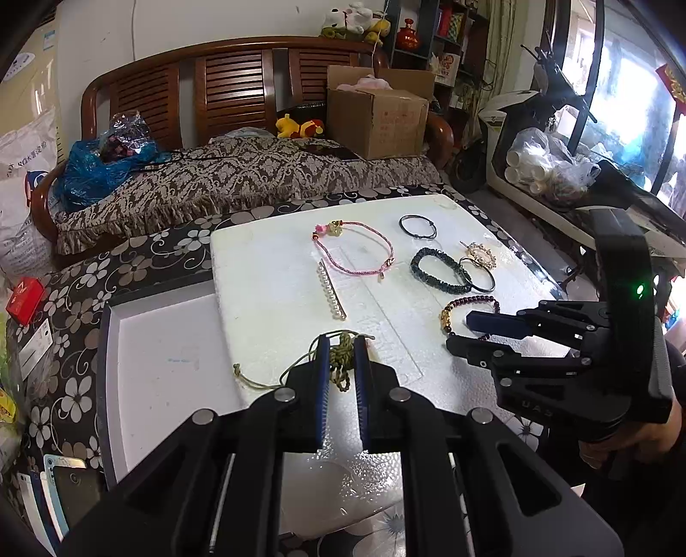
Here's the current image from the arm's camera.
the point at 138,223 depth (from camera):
64 centimeters
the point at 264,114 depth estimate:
104 centimeters
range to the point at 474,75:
129 centimeters
